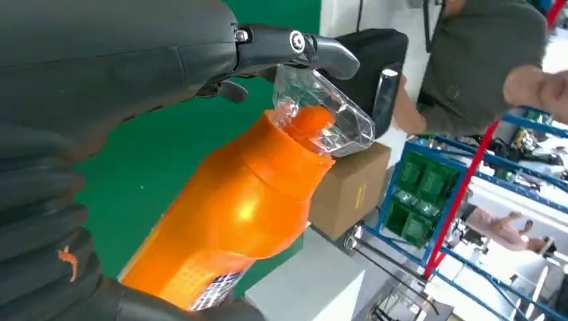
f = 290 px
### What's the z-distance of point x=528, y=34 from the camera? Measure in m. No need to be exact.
roughly 0.77 m

